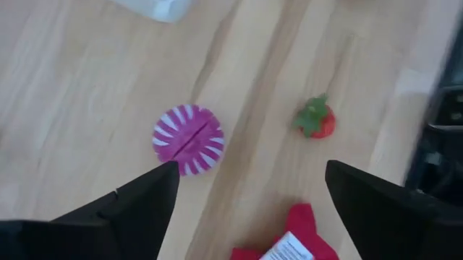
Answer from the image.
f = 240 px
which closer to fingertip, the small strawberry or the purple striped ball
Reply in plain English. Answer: Given the small strawberry and the purple striped ball, the closer one to the gripper is the purple striped ball.
